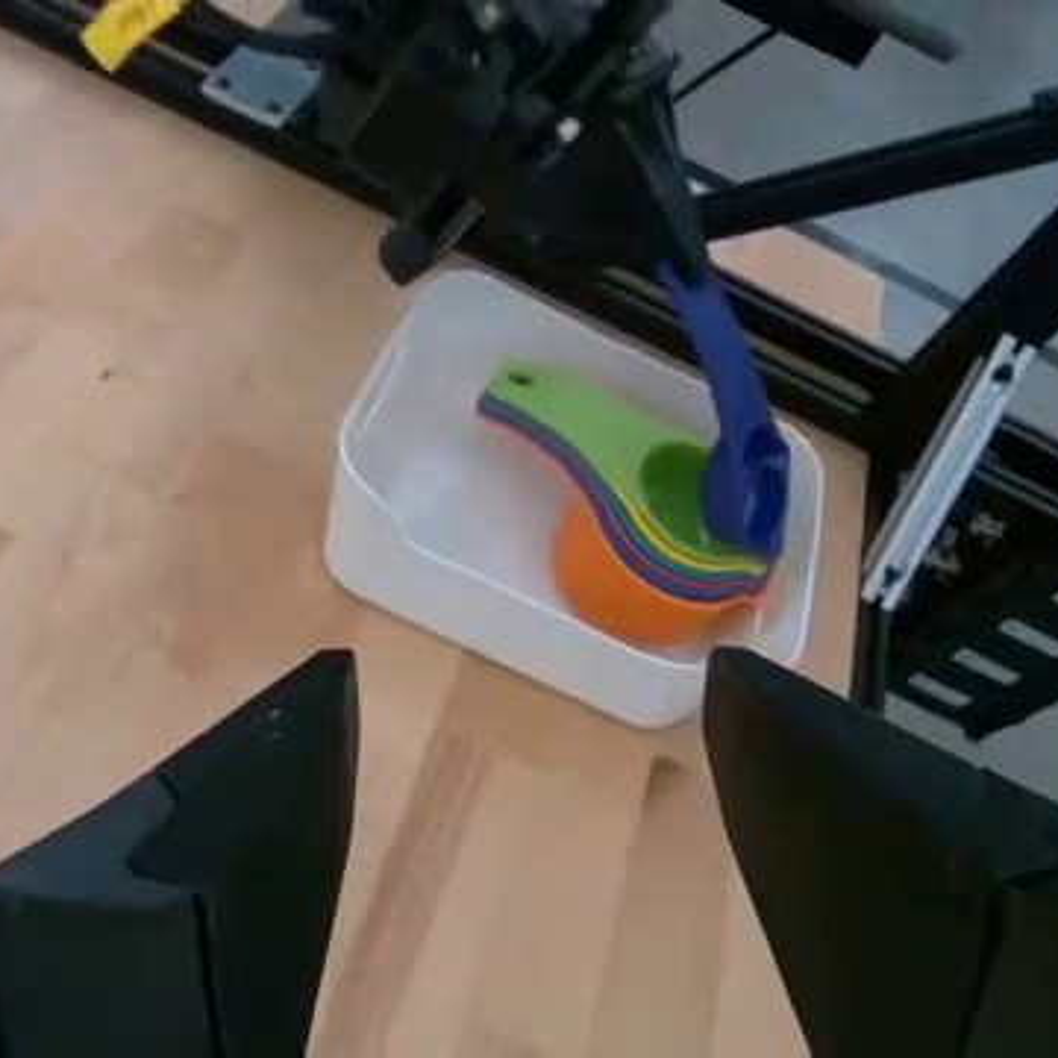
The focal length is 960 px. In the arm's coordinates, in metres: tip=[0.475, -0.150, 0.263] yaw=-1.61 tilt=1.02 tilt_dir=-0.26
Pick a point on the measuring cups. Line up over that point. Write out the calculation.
Measuring cups: at (653, 530)
Going straight down, the gripper lands at: (216, 1041)
Gap right in the picture ≈ 0.139 m
Gap up in the picture ≈ 0.181 m
Picture right, in the arm's axes = (cos(yaw), sin(yaw)) = (cos(-1.61), sin(-1.61)) = (-0.039, -0.999)
Picture up, in the arm's axes = (-sin(yaw), cos(yaw)) = (0.999, -0.039)
Move = gap right × picture right + gap up × picture up = 0.139 × (-0.039, -0.999) + 0.181 × (0.999, -0.039) = (0.175, -0.146) m
New position = tip + move = (0.475, -0.150) + (0.175, -0.146) = (0.650, -0.296) m
Distance to move = √(0.175² + (-0.146)²) = 0.228 m
Already lined up (within 0.02 m)? 0.228 ≥ 0.02, so no
